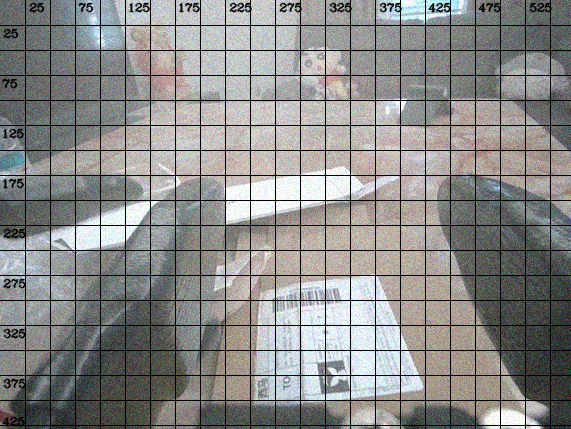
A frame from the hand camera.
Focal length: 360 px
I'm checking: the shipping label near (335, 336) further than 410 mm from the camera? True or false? false
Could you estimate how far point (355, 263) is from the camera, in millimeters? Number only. 294
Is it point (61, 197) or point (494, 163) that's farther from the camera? point (494, 163)
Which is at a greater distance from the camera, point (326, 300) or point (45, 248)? point (45, 248)
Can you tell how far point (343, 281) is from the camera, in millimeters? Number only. 275
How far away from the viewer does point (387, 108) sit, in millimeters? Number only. 794
